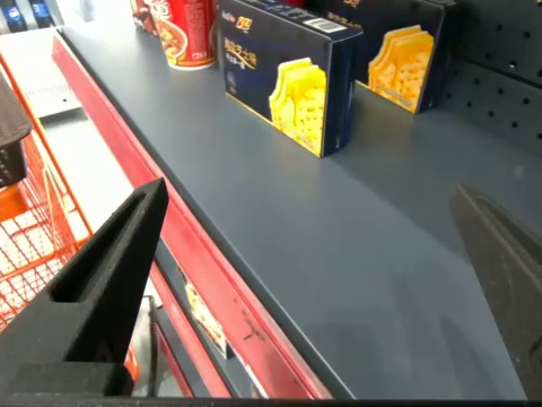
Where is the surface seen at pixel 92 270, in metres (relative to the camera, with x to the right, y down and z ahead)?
(-0.042, 0.016, 0.089)

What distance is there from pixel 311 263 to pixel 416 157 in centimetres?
15.2

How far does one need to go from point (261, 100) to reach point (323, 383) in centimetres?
26.9

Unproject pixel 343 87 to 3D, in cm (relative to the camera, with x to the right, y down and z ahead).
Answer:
(6.0, -9.5, 30.1)

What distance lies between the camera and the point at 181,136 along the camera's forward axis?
0.37 m

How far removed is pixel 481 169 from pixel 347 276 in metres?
0.17

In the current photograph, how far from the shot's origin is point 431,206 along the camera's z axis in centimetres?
28.4

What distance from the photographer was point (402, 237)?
263 mm

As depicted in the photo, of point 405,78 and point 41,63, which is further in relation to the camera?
point 41,63

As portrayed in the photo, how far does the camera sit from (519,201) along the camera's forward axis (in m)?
0.28

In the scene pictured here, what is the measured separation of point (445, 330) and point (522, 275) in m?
0.15

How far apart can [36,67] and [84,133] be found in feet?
0.96

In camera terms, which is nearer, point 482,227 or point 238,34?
point 482,227

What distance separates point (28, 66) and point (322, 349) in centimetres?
167.9

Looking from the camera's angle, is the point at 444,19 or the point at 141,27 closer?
the point at 444,19

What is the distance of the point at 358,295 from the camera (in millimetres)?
232

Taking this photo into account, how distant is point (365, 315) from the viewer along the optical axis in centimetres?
22.3

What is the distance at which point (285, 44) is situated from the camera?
1.025ft

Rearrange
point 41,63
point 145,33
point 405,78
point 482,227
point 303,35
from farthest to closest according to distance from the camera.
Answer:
point 41,63, point 145,33, point 405,78, point 303,35, point 482,227

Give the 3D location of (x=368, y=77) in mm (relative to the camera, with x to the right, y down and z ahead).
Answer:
(112, -145, 421)

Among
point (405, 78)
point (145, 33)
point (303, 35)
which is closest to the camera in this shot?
point (303, 35)

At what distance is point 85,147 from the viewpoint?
4.953 feet

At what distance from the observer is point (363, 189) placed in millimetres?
302
